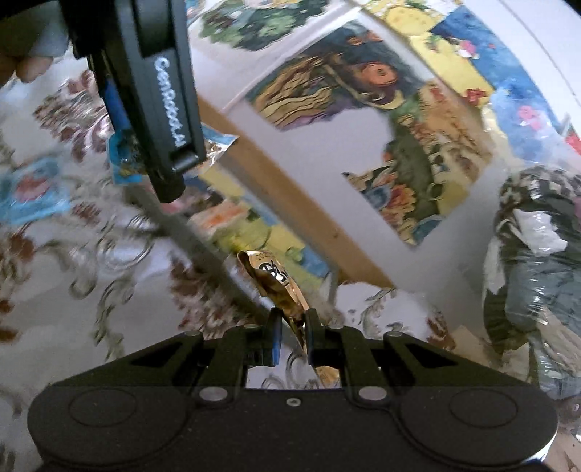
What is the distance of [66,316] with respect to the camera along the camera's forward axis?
0.549 feet

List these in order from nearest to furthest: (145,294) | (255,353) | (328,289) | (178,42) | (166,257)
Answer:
(178,42) < (255,353) < (145,294) < (166,257) < (328,289)

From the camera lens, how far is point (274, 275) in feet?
0.453

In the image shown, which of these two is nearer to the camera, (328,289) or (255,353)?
(255,353)

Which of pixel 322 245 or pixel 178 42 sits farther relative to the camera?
pixel 322 245

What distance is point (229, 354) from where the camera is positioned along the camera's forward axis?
2.96 inches

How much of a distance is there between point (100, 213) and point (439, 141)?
0.668m

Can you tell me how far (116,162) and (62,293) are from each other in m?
0.136

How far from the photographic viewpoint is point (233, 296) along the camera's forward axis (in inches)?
11.78

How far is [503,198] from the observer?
40.1cm

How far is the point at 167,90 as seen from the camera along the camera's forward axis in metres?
0.065

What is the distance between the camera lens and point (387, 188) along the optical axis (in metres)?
0.569

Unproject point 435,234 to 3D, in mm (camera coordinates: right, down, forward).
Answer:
(334, -38, 576)

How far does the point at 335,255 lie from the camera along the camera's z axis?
1.730 ft

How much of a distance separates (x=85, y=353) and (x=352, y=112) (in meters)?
0.626

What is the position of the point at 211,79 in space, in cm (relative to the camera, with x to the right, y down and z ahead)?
(-20.0, -41.4, 54.5)

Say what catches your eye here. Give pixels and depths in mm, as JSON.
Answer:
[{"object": "gold snack", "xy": [278, 279], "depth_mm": 137}]

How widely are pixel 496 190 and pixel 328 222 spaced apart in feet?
1.534
